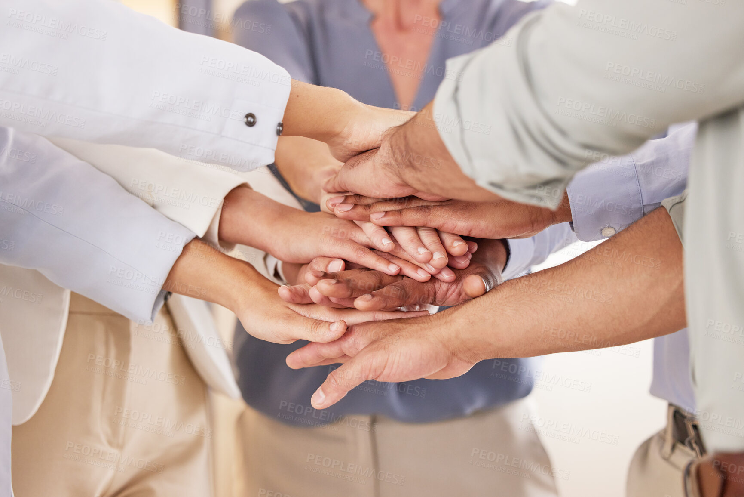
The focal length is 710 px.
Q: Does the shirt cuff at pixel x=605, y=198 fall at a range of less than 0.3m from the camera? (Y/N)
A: N
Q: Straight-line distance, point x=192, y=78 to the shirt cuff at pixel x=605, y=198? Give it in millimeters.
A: About 424mm apart.
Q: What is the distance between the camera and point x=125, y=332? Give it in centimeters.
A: It's about 88.0cm away.
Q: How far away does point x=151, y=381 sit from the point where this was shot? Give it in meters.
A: The camera is 0.879m from point x=151, y=381.
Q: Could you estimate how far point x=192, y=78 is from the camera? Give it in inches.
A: Roughly 25.9in.
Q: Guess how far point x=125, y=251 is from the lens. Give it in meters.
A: Approximately 0.746m.
